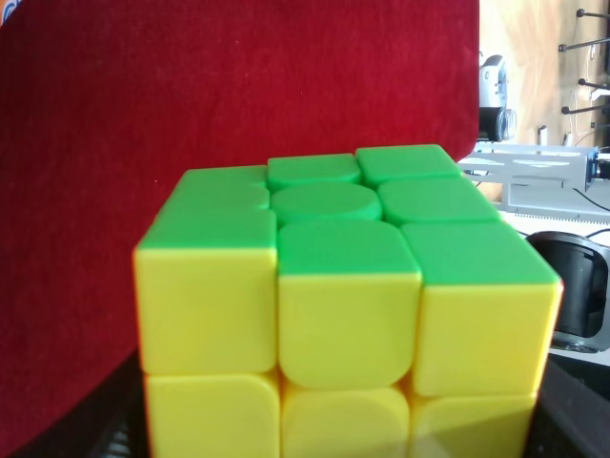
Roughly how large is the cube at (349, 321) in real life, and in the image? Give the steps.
Real size: about 2.3 cm
Edge pixels: (349, 220), (349, 388)
Apparent size = 388 - 220 = 168 px
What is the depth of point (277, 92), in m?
0.465
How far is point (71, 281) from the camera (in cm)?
32.9
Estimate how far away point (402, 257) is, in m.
0.074
